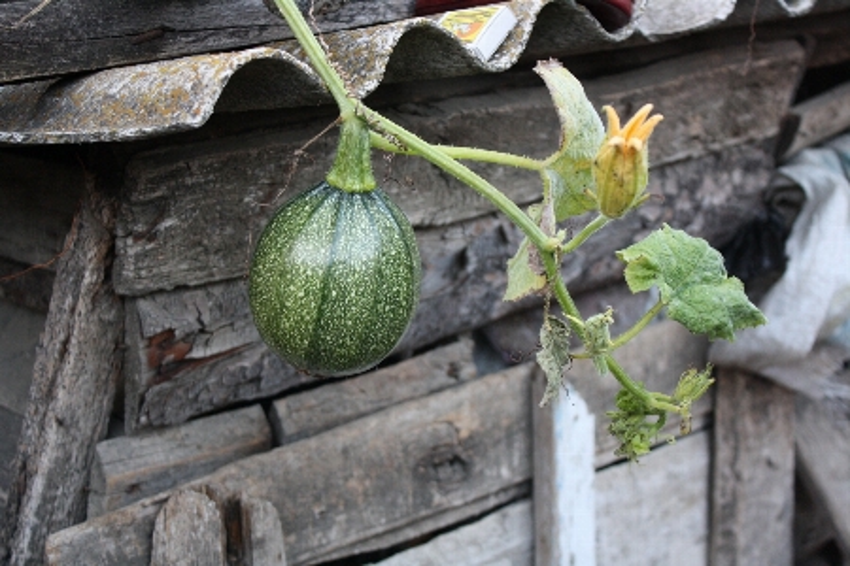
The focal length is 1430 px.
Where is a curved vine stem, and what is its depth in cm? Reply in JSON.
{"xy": [465, 153], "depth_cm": 97.5}
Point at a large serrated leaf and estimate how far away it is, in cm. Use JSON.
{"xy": [573, 142], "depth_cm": 97.5}
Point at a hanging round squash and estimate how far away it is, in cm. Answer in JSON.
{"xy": [335, 280], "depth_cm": 97.1}
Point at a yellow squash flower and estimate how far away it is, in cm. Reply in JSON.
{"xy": [624, 163], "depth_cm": 89.3}
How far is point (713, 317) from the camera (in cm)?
99.6
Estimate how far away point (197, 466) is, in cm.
126.8
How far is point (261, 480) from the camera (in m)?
1.265
